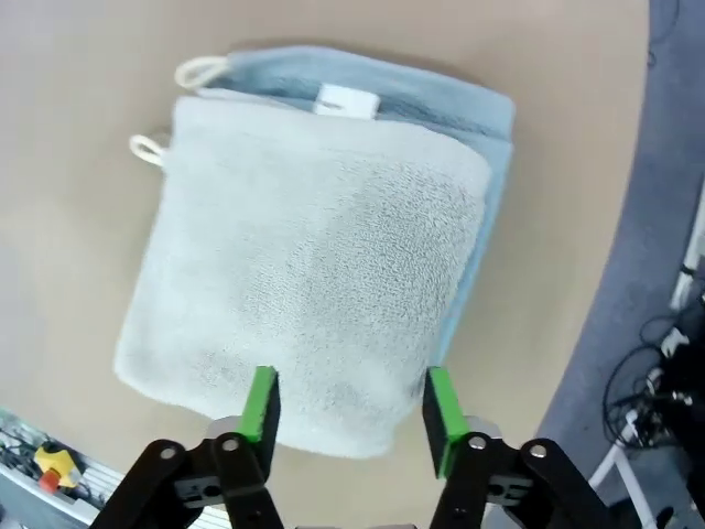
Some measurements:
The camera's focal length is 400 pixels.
- From the camera's point of view, which is nearer: point 51,431 or the cream-white towel at 314,299? Answer in JSON.
- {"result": "cream-white towel at 314,299"}
- From the camera's point of view, which is nearer: point 49,155 or the light blue towel at 442,105? Answer in JSON.
- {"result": "light blue towel at 442,105"}
- Distance of the cream-white towel at 314,299 relative to the light blue towel at 442,105 in m? A rough figure will do. Answer in JSON.
- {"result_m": 0.12}
- Find the distance between point 49,155 and point 356,369. Give it in m. A rough figure will do. Answer in JSON.
- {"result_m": 0.29}
- I want to know how far point 356,369 is from the camera. Give it in m. A rough figure will do. Answer in JSON.
- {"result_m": 0.20}
- please estimate depth for point 324,22
Give it in m. A rough figure will do. Answer in JSON.
- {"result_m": 0.20}
- depth of point 335,434
Give it in m. A rough figure will do. Answer in JSON.
- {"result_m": 0.20}
